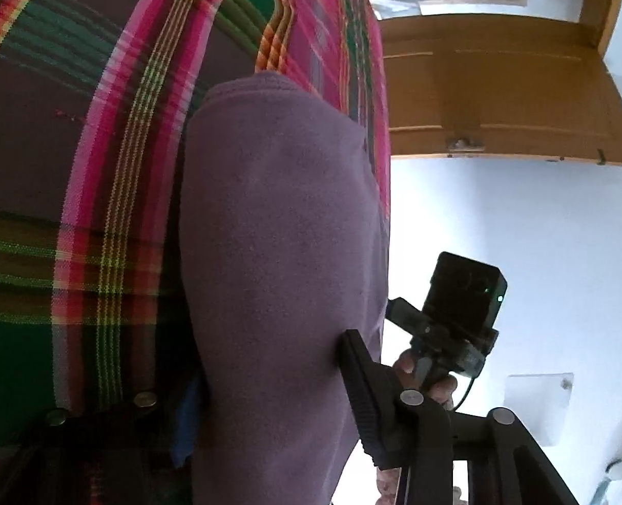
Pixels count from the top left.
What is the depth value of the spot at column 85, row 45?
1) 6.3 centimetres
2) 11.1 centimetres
1
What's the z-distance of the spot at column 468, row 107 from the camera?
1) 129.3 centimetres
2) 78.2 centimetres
1
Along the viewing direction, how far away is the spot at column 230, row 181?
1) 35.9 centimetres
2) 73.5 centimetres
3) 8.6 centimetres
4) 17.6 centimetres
3
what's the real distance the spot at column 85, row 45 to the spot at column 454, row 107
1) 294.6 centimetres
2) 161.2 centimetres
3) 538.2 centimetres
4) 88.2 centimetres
2
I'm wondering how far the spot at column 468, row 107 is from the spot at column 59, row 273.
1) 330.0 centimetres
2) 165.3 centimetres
2
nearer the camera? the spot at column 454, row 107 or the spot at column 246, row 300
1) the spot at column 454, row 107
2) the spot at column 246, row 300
2
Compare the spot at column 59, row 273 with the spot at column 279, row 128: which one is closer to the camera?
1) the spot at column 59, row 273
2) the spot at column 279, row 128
1
